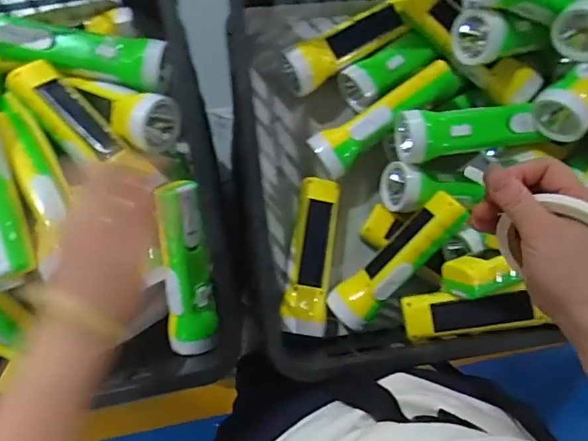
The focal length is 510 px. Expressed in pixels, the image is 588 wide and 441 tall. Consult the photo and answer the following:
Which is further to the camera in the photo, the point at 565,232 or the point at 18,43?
the point at 18,43

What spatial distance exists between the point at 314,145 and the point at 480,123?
0.568 ft

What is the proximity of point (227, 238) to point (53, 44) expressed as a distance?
0.270 meters

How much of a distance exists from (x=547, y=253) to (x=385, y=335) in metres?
0.253

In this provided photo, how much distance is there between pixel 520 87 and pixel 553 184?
0.814ft

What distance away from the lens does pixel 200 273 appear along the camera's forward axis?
50.7 centimetres

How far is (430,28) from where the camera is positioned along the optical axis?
57.3 centimetres

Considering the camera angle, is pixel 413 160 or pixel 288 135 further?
pixel 288 135

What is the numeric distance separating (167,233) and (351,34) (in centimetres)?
30.0

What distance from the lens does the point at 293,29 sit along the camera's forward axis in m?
0.608

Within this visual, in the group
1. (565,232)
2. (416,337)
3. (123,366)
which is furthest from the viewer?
(123,366)

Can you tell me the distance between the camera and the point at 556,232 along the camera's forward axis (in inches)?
13.28

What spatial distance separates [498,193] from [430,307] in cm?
17.8

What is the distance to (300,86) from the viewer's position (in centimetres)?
56.7

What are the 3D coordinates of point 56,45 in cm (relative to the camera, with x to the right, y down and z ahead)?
(-23.9, -17.6, 51.7)

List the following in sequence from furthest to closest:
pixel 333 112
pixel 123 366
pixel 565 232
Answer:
1. pixel 333 112
2. pixel 123 366
3. pixel 565 232

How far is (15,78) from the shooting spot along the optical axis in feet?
1.573

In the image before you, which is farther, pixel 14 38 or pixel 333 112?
pixel 333 112

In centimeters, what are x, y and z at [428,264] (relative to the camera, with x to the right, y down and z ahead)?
(14.5, 4.7, 55.3)

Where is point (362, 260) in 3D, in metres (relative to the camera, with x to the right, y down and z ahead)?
(0.078, 0.045, 0.586)

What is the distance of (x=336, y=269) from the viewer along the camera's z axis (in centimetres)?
59.8

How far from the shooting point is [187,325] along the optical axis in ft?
1.697

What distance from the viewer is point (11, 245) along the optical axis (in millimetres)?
424
